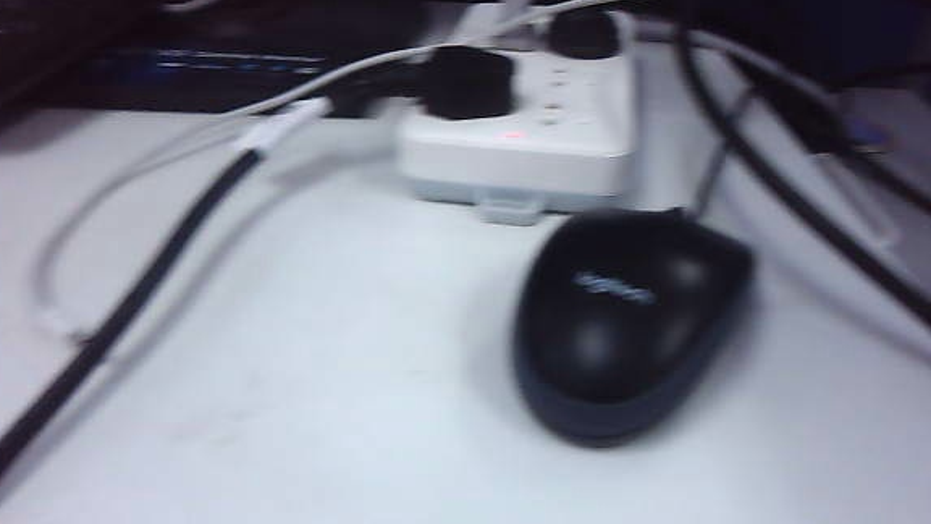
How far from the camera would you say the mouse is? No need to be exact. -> approx. 198 millimeters
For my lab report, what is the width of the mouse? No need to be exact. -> approx. 59 millimeters
